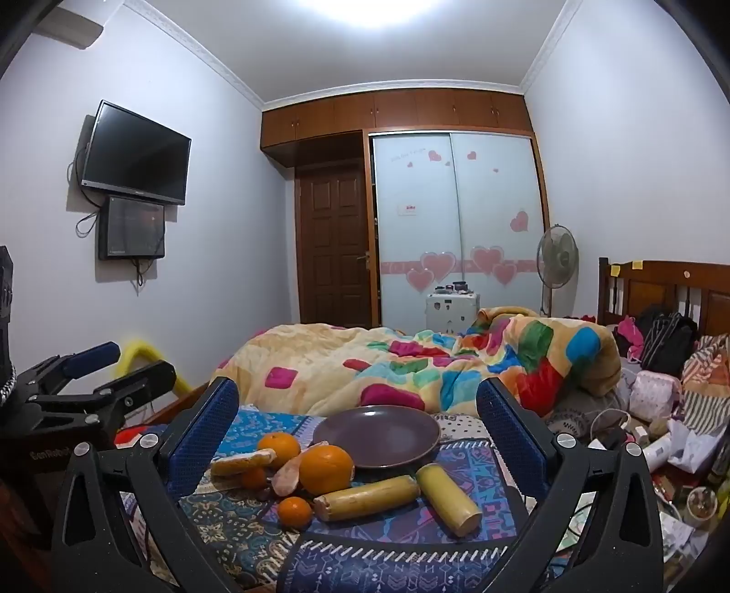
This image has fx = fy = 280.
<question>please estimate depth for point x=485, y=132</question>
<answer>1.93 m</answer>
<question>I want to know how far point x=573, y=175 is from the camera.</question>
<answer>1.41 m</answer>
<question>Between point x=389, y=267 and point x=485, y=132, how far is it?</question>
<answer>1.49 m</answer>
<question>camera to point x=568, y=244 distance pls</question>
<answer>1.48 m</answer>
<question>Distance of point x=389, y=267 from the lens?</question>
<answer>2.28 m</answer>
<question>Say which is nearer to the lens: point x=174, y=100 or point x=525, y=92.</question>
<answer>point x=174, y=100</answer>
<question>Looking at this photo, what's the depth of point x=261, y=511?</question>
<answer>0.24 m</answer>
